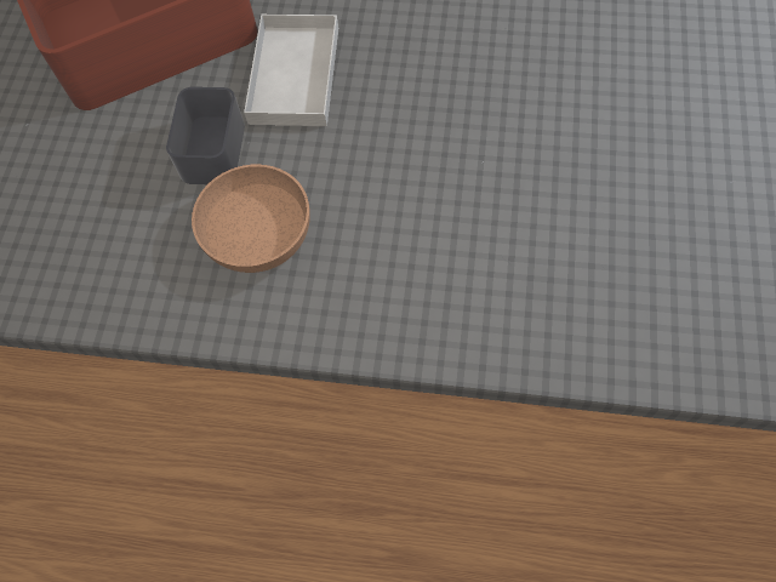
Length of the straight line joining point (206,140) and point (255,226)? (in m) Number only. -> 0.146
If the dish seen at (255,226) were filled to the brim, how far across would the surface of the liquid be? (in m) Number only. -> 0.128
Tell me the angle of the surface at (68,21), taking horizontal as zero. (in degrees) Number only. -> 0
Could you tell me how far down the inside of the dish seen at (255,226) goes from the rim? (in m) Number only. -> 0.028
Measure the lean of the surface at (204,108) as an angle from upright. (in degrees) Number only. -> 0
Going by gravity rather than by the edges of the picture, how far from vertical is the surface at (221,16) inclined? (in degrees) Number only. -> 0
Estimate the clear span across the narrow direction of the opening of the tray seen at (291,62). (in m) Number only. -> 0.097
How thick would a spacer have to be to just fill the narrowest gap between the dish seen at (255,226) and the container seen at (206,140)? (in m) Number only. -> 0.008
